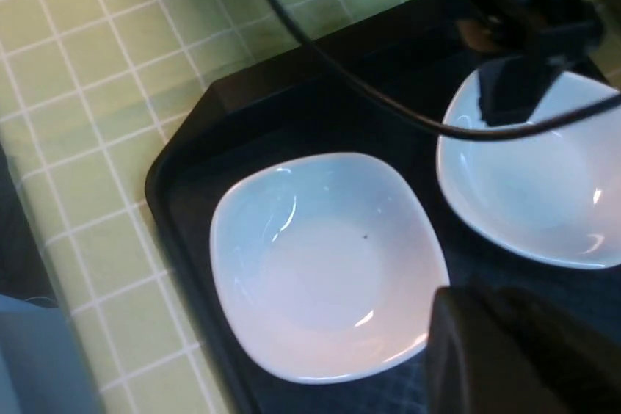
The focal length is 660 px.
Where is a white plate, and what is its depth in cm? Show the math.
Position in the image: (329, 262)
Edges: (295, 160), (361, 376)
Apparent size = √((361 − 295)² + (376 − 160)²) = 226 px
True size ≈ 11.8 cm
Depth = focal length × true size ÷ apparent size = 660 × 11.8 ÷ 226 = 34.5 cm
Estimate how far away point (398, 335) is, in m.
0.336
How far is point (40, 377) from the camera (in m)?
0.641
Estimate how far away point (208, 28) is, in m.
0.441
